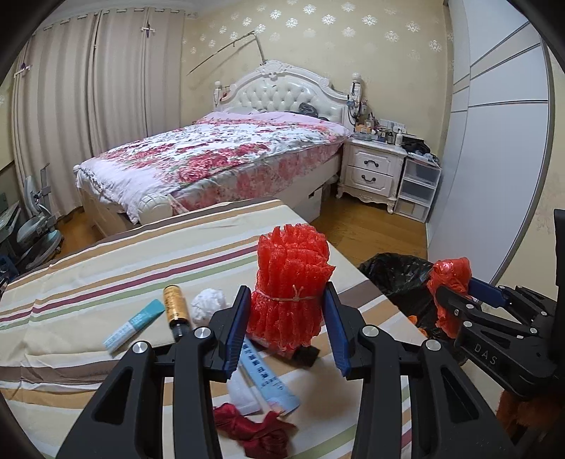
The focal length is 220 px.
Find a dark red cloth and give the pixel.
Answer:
(253,429)

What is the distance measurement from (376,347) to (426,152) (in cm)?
188.9

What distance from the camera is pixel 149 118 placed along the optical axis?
2133mm

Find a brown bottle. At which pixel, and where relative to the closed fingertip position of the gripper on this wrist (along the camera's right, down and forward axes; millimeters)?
[175,311], offset (-114, 42, 64)

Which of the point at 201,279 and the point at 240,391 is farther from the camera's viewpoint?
the point at 201,279

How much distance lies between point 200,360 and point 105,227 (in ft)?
4.978

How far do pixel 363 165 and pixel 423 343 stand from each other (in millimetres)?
1801

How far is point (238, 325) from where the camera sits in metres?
0.087

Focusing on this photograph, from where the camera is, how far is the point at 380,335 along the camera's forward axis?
7.2cm

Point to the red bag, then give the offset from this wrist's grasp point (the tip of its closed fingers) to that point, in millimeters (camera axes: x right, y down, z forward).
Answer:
(450, 282), offset (147, 6, 18)

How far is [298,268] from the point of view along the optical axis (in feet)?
0.356

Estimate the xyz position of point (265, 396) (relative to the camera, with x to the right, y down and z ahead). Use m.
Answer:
(-0.017, 0.134, 0.146)

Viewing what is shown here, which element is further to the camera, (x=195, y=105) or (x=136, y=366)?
(x=195, y=105)

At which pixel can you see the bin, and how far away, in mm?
[396, 279], 406 mm

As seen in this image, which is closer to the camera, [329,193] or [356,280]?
[356,280]

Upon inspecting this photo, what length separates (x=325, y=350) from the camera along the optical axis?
0.619 feet

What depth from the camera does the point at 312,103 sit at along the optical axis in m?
1.881

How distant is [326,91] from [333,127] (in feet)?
2.174

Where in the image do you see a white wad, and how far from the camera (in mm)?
[208,305], 188 mm

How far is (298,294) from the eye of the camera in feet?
0.364

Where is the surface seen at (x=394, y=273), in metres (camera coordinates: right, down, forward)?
(0.227, 0.075, 0.410)

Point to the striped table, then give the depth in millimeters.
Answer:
(106, 268), 258 millimeters

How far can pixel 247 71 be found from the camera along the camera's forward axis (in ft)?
6.783
